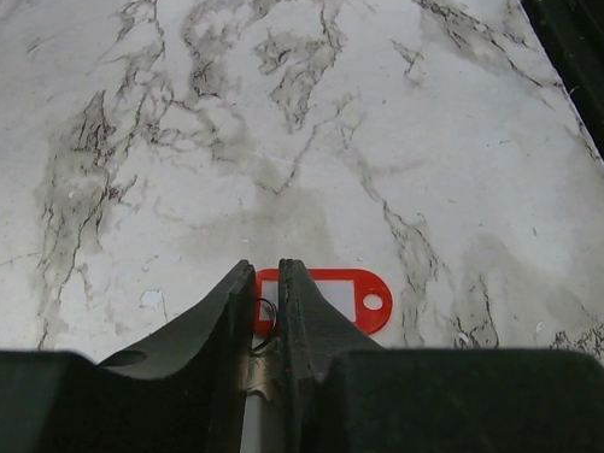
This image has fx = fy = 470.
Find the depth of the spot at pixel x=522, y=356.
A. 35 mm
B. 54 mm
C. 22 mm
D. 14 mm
A
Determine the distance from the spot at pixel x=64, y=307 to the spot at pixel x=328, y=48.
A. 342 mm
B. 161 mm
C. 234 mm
B
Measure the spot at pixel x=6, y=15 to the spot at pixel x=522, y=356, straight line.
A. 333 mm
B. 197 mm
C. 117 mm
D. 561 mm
A
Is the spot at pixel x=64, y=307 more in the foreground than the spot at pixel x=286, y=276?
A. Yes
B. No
B
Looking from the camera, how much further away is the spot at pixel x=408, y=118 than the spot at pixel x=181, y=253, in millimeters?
27 mm
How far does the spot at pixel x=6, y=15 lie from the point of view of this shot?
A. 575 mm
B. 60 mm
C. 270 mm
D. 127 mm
C
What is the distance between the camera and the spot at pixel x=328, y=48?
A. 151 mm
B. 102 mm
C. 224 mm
C
